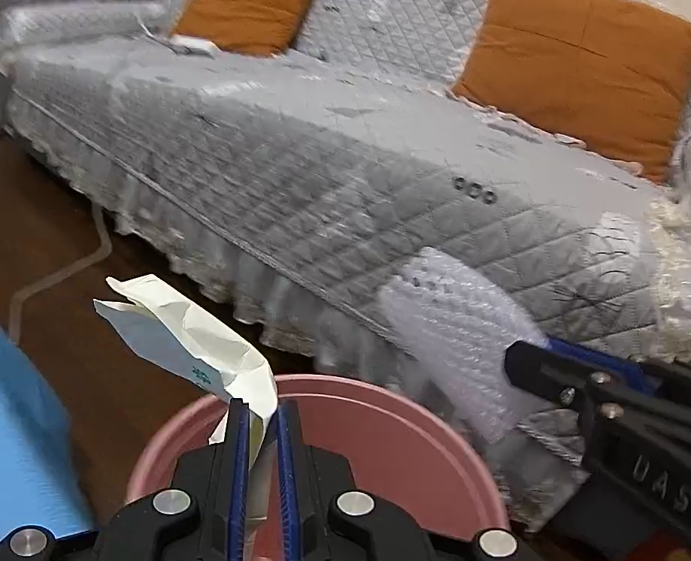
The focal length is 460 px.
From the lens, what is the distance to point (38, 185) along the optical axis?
3.962 ft

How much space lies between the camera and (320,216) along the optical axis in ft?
1.92

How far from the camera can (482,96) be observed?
91.4cm

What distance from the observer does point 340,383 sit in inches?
14.29

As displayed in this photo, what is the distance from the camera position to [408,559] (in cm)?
6.7

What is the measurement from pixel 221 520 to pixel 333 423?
0.996ft

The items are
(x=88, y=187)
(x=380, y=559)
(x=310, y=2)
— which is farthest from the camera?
(x=310, y=2)

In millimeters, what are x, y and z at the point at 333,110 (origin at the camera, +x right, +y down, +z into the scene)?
(-11, -228, 595)

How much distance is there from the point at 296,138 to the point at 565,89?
60.4 cm

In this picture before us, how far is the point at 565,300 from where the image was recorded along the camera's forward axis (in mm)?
427

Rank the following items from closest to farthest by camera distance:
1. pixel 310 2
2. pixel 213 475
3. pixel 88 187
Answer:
pixel 213 475 < pixel 88 187 < pixel 310 2

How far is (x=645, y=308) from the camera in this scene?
381 mm

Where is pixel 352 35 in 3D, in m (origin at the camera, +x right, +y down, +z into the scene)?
(0.043, -0.691, 1.186)

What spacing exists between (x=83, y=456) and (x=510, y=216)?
0.60 metres

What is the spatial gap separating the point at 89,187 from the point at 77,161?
0.09 m

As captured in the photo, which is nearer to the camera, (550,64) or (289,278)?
(289,278)

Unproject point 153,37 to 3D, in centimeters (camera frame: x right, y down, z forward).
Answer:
(-67.6, -92.2, 145.2)

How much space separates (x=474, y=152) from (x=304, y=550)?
0.54 meters

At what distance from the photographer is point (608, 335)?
1.342ft

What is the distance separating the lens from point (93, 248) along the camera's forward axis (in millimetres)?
963

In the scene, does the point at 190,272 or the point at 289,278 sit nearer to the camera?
the point at 289,278

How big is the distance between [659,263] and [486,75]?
665 millimetres

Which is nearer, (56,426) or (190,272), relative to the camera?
(56,426)
